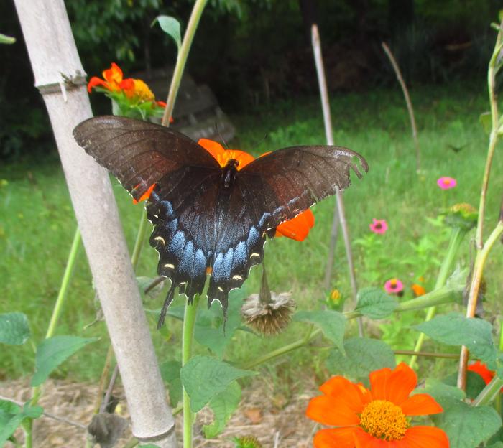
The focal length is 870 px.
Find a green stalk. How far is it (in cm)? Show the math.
Position in the image: (349, 315)
Edges: (239, 367), (463, 287)
Span in the image = √((463 − 239)² + (367 − 287)²) = 238 px
Real span ≈ 10.4 cm
Depth = focal length × real span / span in the image = 870 × 10.4 / 238 = 38.0 cm
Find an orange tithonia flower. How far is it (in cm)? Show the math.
Position in the image: (375, 413)
Edges: (306, 411), (441, 411)
Span in the image = 441 − 306 = 135 px
Real span ≈ 5.4 cm
Depth = focal length × real span / span in the image = 870 × 5.4 / 135 = 34.8 cm
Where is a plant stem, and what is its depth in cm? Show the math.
Position in the image: (59, 300)
Edges: (33, 403), (78, 229)
Span in the image = √((78 − 33)² + (403 − 229)²) = 180 px
Real span ≈ 8.4 cm
Depth = focal length × real span / span in the image = 870 × 8.4 / 180 = 40.6 cm
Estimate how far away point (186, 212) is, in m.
0.404
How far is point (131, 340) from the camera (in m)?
0.361
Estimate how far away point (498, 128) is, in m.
0.378
